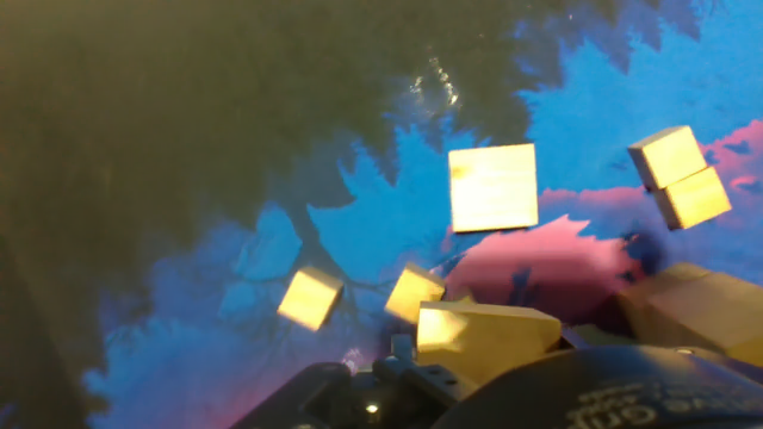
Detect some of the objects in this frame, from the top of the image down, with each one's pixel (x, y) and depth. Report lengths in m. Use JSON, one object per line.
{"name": "wooden block", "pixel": [671, 155], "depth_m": 0.333}
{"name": "wooden block", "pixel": [496, 187], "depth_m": 0.325}
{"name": "wooden block", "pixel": [698, 198], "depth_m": 0.334}
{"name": "wooden block", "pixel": [416, 285], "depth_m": 0.353}
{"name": "wooden block", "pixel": [309, 300], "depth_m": 0.360}
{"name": "wooden block", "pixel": [714, 311], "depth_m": 0.264}
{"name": "wooden block", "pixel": [645, 324], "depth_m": 0.334}

